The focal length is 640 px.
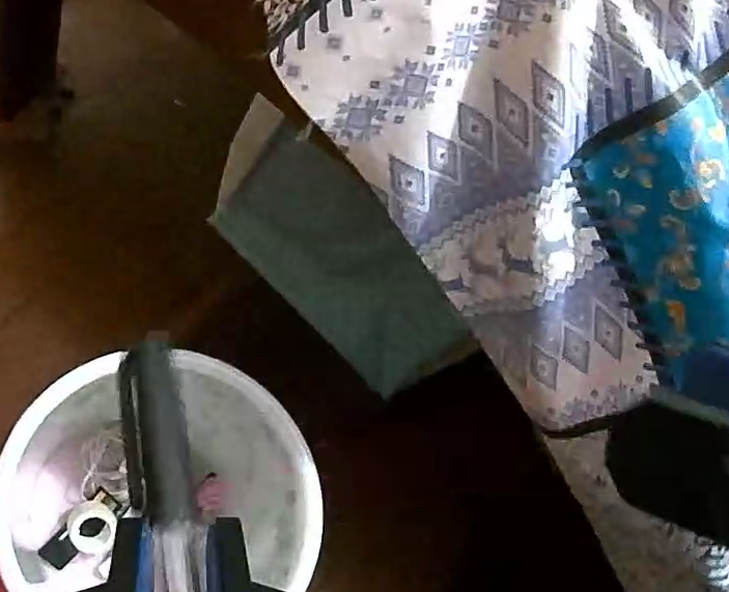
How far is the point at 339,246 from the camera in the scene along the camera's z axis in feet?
1.77

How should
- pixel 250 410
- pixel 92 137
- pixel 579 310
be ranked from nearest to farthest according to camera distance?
pixel 579 310 < pixel 250 410 < pixel 92 137

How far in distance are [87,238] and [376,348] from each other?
0.28m

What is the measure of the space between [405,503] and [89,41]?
0.57 metres

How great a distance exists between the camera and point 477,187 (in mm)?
249

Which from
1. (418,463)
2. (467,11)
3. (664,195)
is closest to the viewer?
(467,11)

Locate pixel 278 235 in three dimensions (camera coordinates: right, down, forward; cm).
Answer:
(-7.5, -5.3, 56.0)

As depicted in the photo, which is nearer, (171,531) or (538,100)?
(171,531)

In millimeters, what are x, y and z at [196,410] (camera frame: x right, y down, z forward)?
(-103, 70, 378)

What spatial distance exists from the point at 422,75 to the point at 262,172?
33.1cm

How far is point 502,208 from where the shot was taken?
0.823ft

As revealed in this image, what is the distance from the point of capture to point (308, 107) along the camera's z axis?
215mm

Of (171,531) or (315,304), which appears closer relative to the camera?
(171,531)

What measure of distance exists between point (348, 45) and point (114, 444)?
1.171 feet

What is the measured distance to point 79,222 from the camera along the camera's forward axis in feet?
1.73

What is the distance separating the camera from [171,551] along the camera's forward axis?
4.21 inches

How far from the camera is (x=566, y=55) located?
21.6 centimetres

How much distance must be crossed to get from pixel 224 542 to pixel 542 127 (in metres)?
0.19

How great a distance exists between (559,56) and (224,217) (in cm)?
41.8

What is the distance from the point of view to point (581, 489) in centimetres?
31.9

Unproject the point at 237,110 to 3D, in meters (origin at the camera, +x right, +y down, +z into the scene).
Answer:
(-0.125, -0.199, 0.649)

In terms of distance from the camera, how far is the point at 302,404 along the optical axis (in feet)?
1.88

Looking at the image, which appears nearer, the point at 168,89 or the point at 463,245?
the point at 463,245
